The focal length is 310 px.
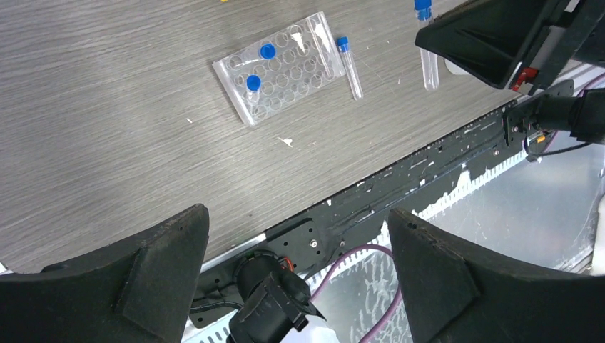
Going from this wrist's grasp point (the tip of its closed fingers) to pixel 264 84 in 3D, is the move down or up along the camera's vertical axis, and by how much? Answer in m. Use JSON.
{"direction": "up", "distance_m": 0.114}

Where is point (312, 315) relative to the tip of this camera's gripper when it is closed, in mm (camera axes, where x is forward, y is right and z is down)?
(135, 12, 113)

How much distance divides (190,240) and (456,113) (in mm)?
506

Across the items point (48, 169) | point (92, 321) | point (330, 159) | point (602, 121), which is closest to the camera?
point (92, 321)

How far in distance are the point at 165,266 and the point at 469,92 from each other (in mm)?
550

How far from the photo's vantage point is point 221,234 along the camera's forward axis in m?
0.39

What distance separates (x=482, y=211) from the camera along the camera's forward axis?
602 millimetres

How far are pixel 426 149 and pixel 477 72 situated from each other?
28.6 centimetres

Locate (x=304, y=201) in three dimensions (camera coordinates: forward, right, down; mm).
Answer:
(430, 3, 38)

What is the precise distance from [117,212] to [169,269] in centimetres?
27.9

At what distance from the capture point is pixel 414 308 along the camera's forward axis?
0.11m

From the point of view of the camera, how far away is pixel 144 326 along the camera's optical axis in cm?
8.9

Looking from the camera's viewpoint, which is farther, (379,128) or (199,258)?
(379,128)

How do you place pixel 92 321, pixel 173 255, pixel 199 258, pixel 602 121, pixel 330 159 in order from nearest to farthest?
pixel 92 321 → pixel 173 255 → pixel 199 258 → pixel 330 159 → pixel 602 121

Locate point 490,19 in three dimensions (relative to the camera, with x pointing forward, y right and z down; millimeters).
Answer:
(207, 128, -104)

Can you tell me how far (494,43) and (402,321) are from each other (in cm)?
52.0

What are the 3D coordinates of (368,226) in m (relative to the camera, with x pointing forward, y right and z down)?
(0.485, 0.104, 0.083)

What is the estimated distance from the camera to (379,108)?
1.461ft

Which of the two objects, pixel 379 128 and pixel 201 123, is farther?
pixel 379 128

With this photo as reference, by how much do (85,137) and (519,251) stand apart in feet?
2.76

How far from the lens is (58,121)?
0.29 metres

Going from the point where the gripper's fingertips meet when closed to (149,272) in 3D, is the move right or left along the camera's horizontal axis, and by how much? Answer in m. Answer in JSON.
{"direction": "left", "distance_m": 0.043}

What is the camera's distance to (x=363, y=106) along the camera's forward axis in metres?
0.43

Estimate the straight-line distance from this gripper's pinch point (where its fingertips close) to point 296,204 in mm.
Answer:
278

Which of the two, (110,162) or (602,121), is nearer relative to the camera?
(110,162)

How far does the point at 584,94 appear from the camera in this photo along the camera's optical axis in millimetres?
513

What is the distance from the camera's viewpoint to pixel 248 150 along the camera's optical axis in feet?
1.25
